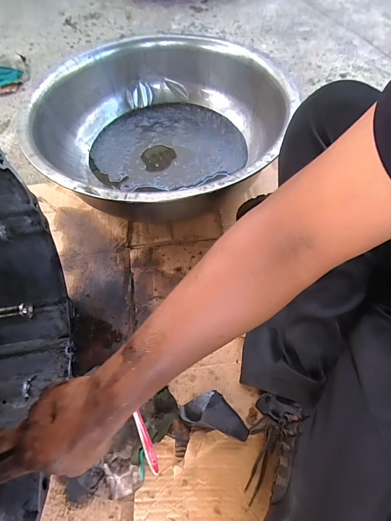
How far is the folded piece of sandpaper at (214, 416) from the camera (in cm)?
44.5
